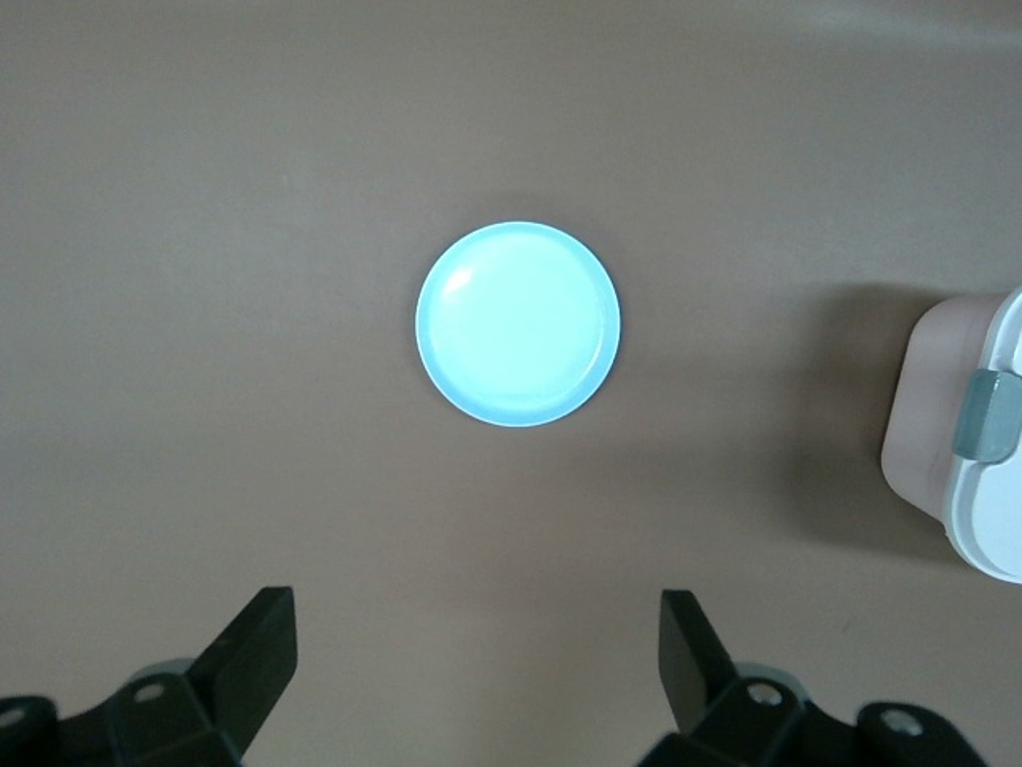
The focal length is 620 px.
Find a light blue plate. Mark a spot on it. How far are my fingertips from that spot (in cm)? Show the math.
Where the fingertips would meet: at (477, 624), depth ≈ 16.4 cm
Light blue plate: at (519, 312), depth ≈ 57.6 cm
Ahead = object depth − fingertip depth = 57.6 − 16.4 = 41.2 cm
Right of the fingertips ≈ 1.4 cm
Down from the fingertips ≈ -13.5 cm
Straight-line distance = √(ahead² + right² + down²) = √(41.2² + 1.4² + (-13.5)²) = 43.4 cm
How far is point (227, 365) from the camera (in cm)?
59.1
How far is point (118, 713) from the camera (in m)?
0.101
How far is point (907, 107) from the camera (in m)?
0.556
